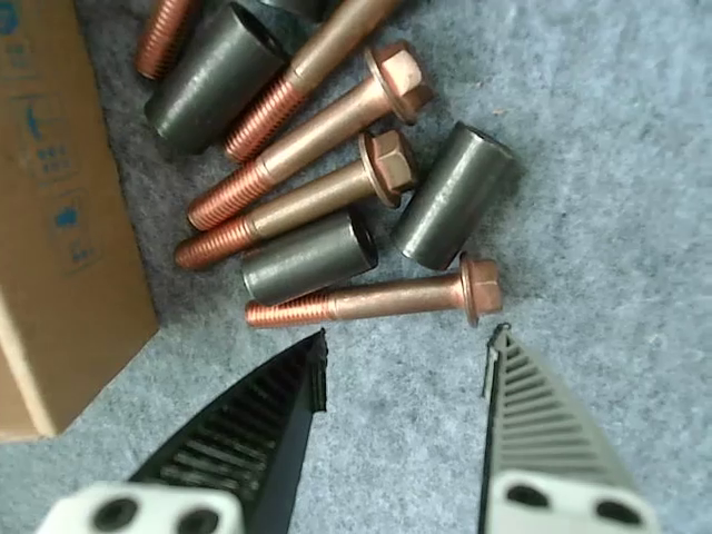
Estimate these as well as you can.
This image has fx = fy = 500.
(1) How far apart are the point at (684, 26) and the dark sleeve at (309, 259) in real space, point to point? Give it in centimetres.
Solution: ~10.3 cm
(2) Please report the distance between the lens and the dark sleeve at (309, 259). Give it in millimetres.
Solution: ~132 mm
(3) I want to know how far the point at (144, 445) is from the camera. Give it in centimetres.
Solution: ~18.7 cm
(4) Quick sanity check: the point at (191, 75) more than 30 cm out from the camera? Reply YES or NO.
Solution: NO
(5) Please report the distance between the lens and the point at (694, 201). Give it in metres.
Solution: ~0.127 m
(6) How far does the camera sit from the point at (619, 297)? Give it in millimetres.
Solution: ~139 mm
